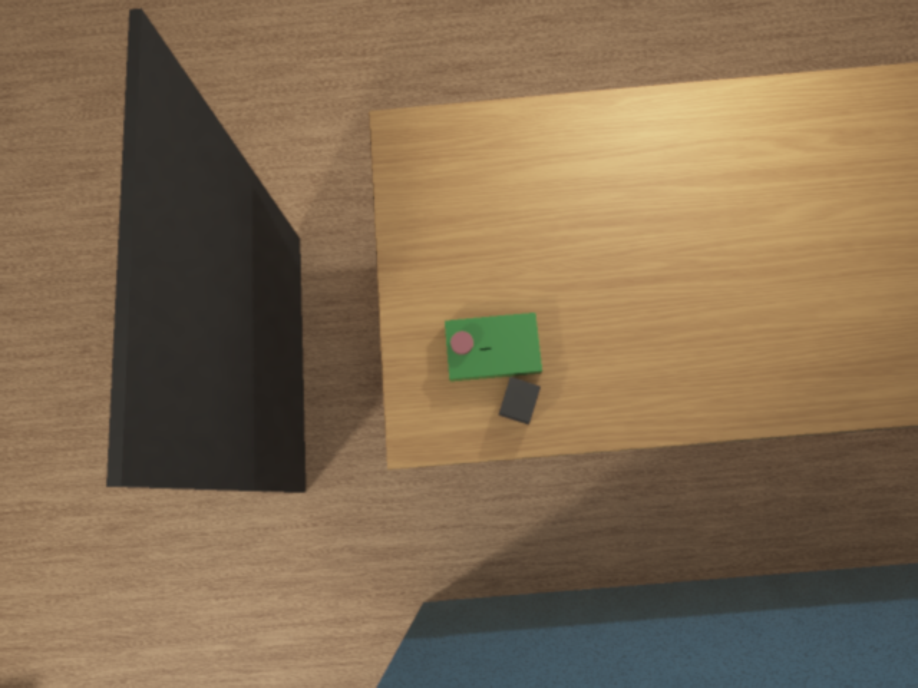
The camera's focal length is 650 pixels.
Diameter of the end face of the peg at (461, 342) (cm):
4 centimeters
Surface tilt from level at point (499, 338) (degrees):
0 degrees
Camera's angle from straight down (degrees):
14 degrees
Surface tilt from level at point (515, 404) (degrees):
0 degrees
